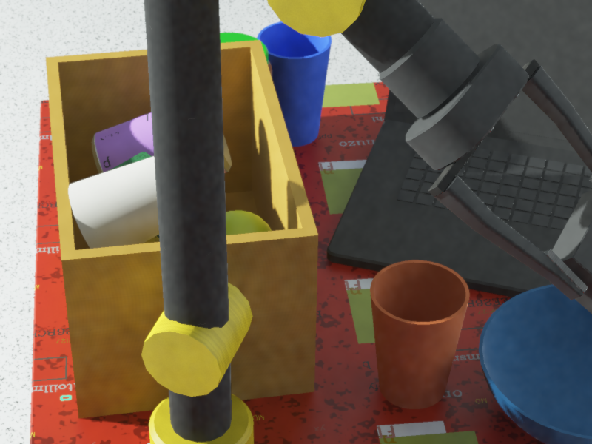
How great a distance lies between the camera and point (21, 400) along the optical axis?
2.232 metres

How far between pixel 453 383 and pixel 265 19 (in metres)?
1.911

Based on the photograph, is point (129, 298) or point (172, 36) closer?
point (172, 36)

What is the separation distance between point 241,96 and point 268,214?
0.125 metres

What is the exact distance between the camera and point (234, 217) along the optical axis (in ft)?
4.091

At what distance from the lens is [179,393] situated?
1.152 meters

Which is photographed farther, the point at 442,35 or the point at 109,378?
the point at 109,378

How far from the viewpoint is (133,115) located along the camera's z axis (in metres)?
1.435

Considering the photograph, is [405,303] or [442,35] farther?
[405,303]

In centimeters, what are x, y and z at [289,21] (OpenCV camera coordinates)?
(-0.4, -12.5, 94.0)

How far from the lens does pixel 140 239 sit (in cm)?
122.1

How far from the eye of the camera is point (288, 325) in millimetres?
1241

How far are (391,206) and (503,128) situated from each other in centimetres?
17.4

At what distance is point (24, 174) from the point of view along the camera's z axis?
8.797 feet

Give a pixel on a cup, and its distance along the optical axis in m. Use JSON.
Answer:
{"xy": [413, 344], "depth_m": 1.219}

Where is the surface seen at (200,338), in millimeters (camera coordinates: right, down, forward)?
(-71, 86, 1115)

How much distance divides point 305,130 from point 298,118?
2.1 cm

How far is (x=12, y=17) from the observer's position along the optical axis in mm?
3115
